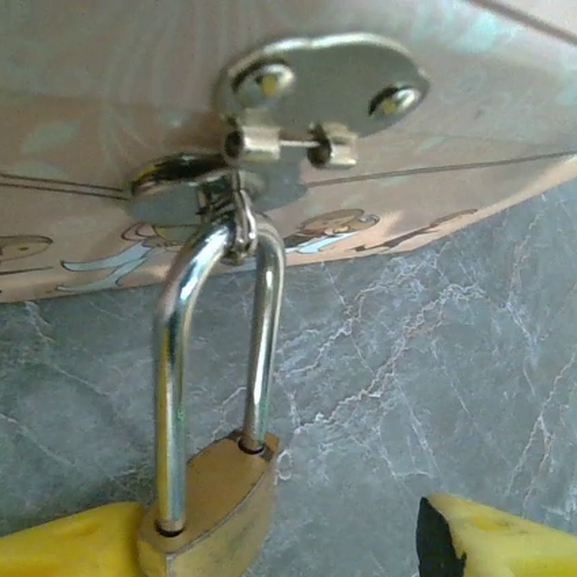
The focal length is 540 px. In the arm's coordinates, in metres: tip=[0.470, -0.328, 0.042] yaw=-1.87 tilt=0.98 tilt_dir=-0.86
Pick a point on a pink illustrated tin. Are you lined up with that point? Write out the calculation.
Pink illustrated tin: pixel (12, 122)
Going straight down, the gripper lands at: (269, 524)
Offset right in the image: about -0.056 m
Offset up in the image: about 0.034 m
Image right, in the arm's axes = (cos(yaw), sin(yaw)) = (cos(-1.87), sin(-1.87)) = (-0.295, -0.956)
Image up, in the arm's axes = (-sin(yaw), cos(yaw)) = (0.956, -0.295)
Move = offset right * image right + offset up * image up = -0.056 * (-0.295, -0.956) + 0.034 * (0.956, -0.295) = (0.049, 0.044) m
New position = tip + move = (0.470, -0.328) + (0.049, 0.044) = (0.519, -0.284) m
Distance to move = sqrt(0.049^2 + 0.044^2) = 0.066 m
Lined up (within 0.02 m)? 0.066 >= 0.02, so no
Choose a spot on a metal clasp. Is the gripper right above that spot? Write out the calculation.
Metal clasp: pixel (257, 136)
Going straight down, the gripper lands at: (269, 524)
Offset right in the image: about -0.037 m
Offset up in the image: about 0.037 m
Image right, in the arm's axes = (cos(yaw), sin(yaw)) = (cos(-1.87), sin(-1.87)) = (-0.295, -0.956)
Image up, in the arm's axes = (-sin(yaw), cos(yaw)) = (0.956, -0.295)
Move = offset right * image right + offset up * image up = -0.037 * (-0.295, -0.956) + 0.037 * (0.956, -0.295) = (0.046, 0.024) m
New position = tip + move = (0.470, -0.328) + (0.046, 0.024) = (0.516, -0.304) m
Distance to move = sqrt(0.046^2 + 0.024^2) = 0.052 m
Lined up (within 0.02 m)? 0.052 >= 0.02, so no
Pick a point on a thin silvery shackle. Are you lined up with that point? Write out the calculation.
Thin silvery shackle: pixel (170, 435)
Going straight down, the gripper lands at: (269, 524)
Offset right in the image: about -0.029 m
Offset up in the image: about 0.012 m
Image right, in the arm's axes = (cos(yaw), sin(yaw)) = (cos(-1.87), sin(-1.87)) = (-0.295, -0.956)
Image up, in the arm's axes = (-sin(yaw), cos(yaw)) = (0.956, -0.295)
Move = offset right * image right + offset up * image up = -0.029 * (-0.295, -0.956) + 0.012 * (0.956, -0.295) = (0.020, 0.024) m
New position = tip + move = (0.470, -0.328) + (0.020, 0.024) = (0.490, -0.304) m
Distance to move = sqrt(0.020^2 + 0.024^2) = 0.031 m
Lined up (within 0.02 m)? 0.031 >= 0.02, so no
